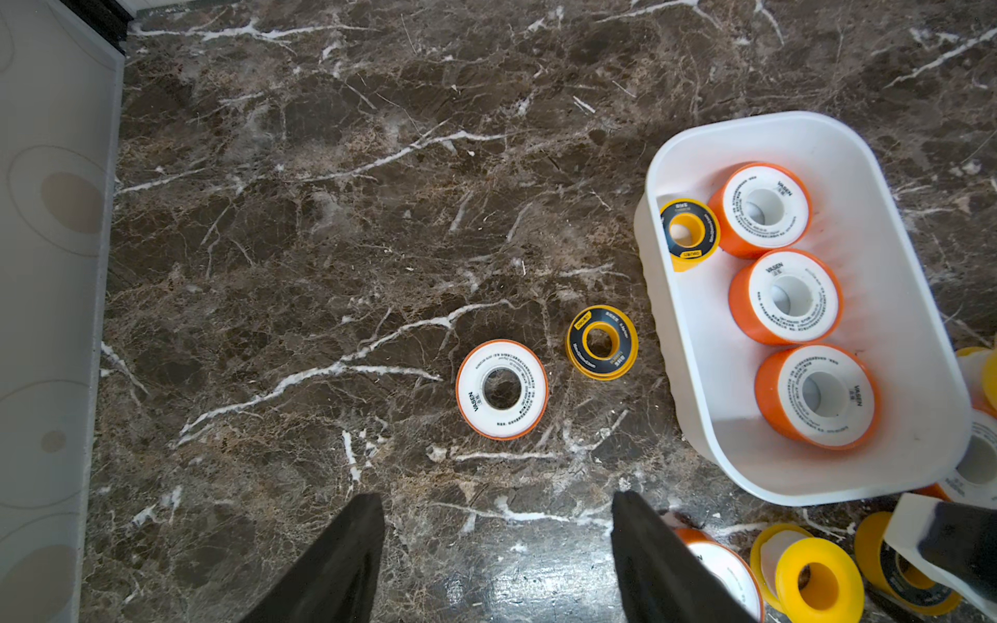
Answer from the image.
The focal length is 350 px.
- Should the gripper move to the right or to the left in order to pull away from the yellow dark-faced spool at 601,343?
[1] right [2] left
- 2
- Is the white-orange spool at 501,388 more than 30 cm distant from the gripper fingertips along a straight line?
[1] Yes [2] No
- 2
